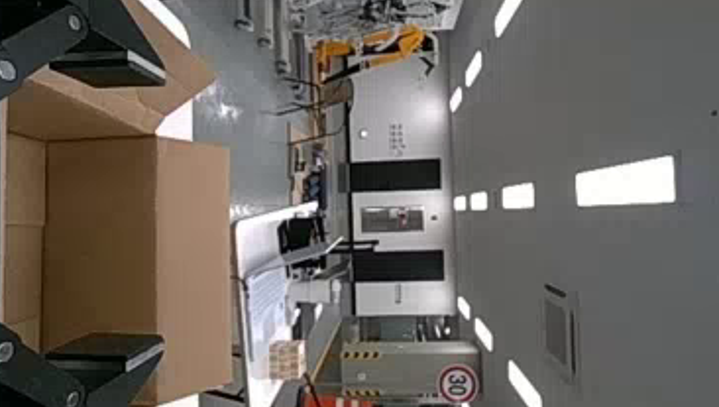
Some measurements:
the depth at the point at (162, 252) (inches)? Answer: About 13.2 inches.
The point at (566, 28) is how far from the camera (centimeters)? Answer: About 377.8 centimeters.
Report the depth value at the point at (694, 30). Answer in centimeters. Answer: About 221.3 centimeters.
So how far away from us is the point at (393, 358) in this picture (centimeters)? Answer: About 775.6 centimeters.
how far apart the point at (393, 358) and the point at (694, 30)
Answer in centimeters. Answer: About 678.6 centimeters.
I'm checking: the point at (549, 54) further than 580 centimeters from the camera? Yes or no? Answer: No.
